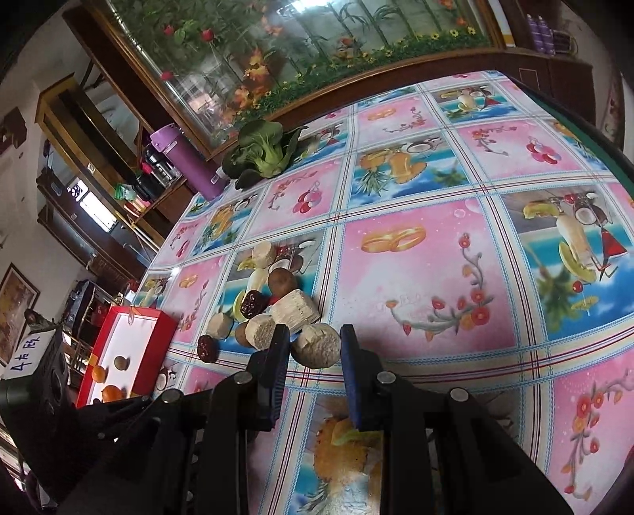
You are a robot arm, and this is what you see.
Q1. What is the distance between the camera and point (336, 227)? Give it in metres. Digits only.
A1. 0.229

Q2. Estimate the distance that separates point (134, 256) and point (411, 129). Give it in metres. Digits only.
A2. 4.247

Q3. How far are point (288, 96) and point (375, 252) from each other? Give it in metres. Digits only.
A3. 1.239

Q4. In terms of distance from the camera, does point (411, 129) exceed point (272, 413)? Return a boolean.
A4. True

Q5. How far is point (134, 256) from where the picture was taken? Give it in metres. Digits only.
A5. 3.217

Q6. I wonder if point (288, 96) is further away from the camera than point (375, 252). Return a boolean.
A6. True

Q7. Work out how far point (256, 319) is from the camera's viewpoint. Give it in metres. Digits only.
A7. 0.171

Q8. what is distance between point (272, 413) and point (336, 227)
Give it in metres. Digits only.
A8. 0.186

